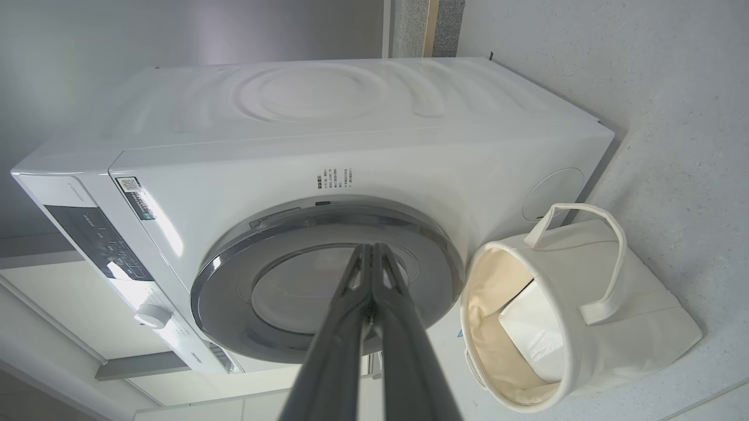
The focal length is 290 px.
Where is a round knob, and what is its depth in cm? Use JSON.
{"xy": [152, 314], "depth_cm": 46.7}
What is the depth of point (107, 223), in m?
0.357
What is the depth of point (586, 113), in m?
0.476
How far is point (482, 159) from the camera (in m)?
0.402
